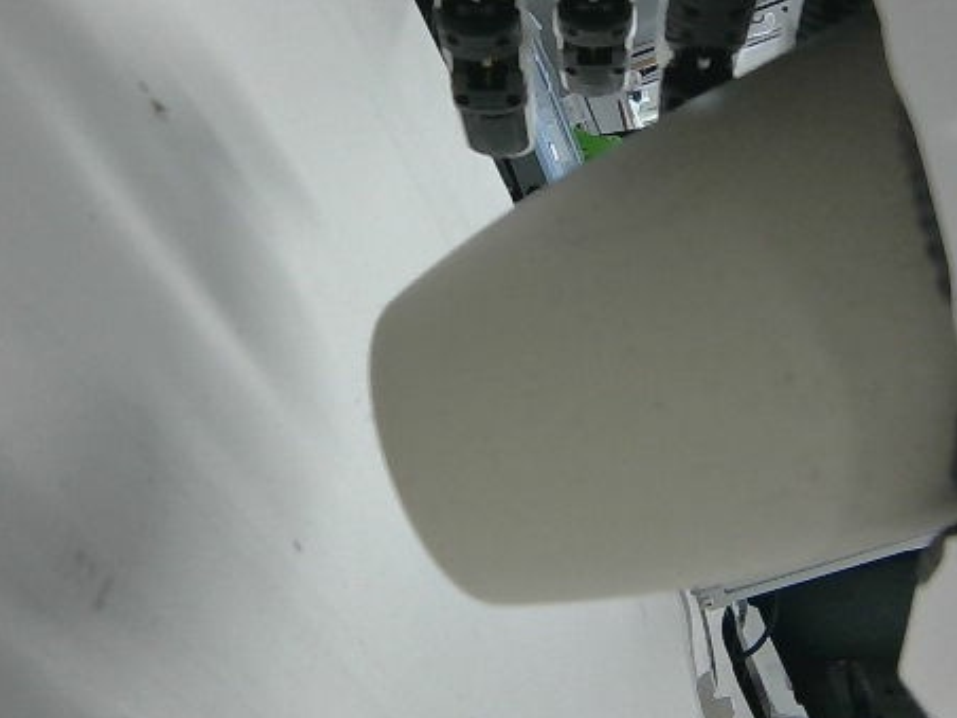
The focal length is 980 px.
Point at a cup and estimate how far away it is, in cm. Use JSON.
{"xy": [693, 405], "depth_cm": 11.0}
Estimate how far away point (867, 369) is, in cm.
10.4
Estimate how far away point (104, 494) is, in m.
0.17
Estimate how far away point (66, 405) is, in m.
0.17
